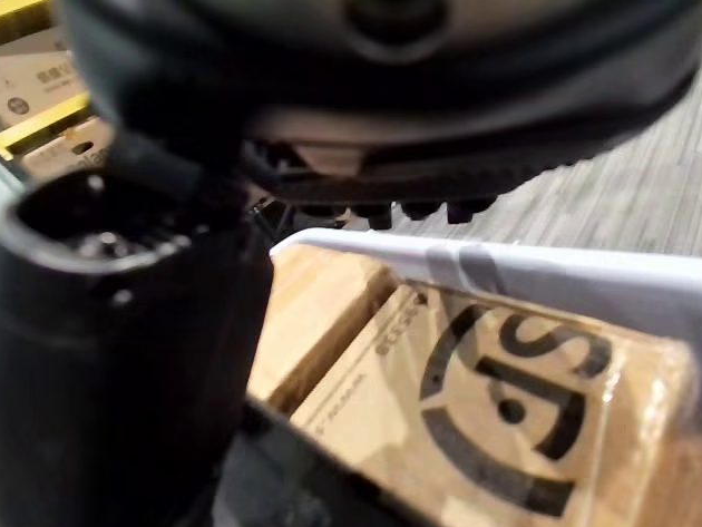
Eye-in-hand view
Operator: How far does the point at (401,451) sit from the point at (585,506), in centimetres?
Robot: Just about 5.0 centimetres.
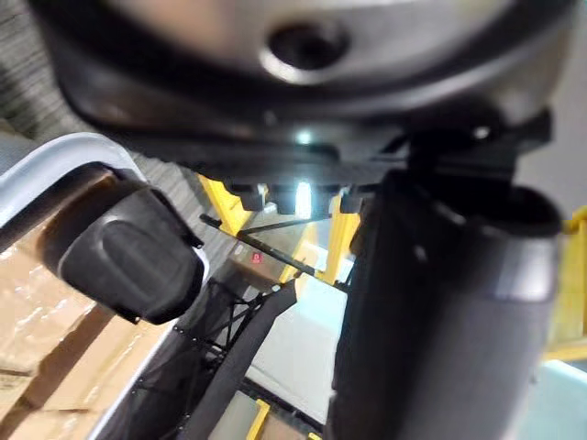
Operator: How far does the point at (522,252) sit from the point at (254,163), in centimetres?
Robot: Just about 5.2 centimetres.
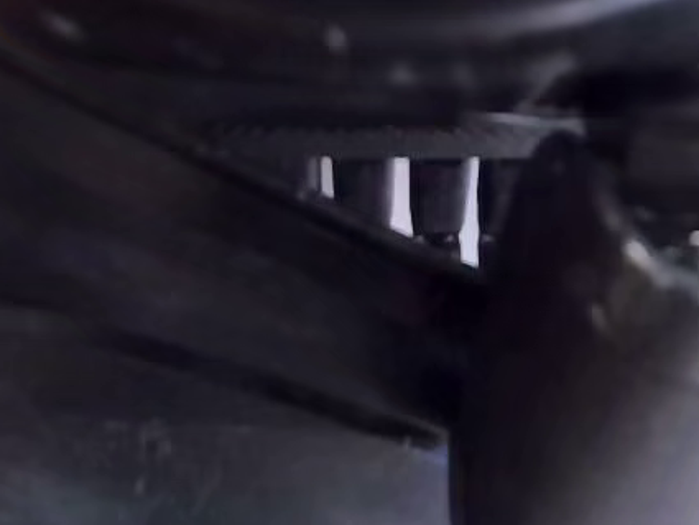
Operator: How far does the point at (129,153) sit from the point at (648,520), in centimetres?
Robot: Just about 8.4 centimetres.
